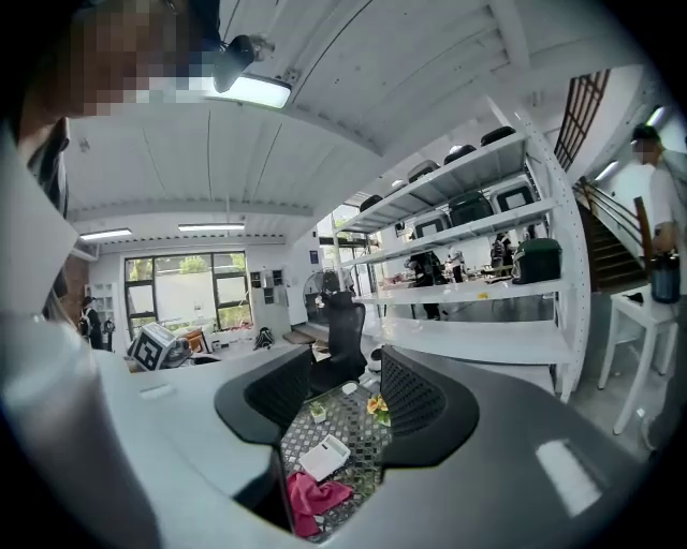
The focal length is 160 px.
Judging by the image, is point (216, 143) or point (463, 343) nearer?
point (463, 343)

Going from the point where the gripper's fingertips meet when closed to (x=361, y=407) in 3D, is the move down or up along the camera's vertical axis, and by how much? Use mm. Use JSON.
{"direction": "down", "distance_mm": 600}

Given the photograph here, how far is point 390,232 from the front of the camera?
786.7 centimetres

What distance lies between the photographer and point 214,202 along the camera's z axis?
2205 millimetres

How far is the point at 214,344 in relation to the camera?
122.80 inches

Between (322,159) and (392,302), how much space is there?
2013mm

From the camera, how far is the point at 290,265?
4.79 meters

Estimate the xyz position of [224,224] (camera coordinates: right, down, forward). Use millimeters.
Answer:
(-2172, -800, 2529)

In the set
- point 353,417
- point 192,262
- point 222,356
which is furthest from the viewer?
point 192,262

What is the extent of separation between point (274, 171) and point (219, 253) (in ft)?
11.26

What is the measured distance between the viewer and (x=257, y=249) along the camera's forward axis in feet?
14.27

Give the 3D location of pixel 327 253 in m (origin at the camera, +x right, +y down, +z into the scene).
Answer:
(-0.575, -0.541, 5.886)

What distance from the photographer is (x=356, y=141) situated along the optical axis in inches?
60.64

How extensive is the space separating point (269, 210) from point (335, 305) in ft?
7.41

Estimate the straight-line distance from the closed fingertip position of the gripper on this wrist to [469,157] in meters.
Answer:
1.24

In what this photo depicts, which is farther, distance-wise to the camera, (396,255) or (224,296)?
(224,296)

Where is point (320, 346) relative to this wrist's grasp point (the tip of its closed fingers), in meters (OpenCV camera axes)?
(-0.421, 1.399, 2.693)

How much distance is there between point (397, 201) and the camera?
1.32 meters

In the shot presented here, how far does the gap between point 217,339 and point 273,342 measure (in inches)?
56.27

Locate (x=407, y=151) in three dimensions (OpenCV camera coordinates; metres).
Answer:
(0.767, -1.406, 1.631)

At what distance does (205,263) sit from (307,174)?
386.2cm

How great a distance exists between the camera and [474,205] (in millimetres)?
898

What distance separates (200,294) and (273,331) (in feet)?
7.45

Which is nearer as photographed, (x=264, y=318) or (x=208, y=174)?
(x=208, y=174)

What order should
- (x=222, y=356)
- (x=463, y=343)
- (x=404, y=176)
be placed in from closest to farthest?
(x=463, y=343), (x=222, y=356), (x=404, y=176)

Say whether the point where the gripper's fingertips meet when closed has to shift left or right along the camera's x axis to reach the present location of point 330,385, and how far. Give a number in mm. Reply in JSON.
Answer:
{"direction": "left", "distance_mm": 99}

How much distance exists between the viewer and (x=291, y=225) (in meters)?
4.20
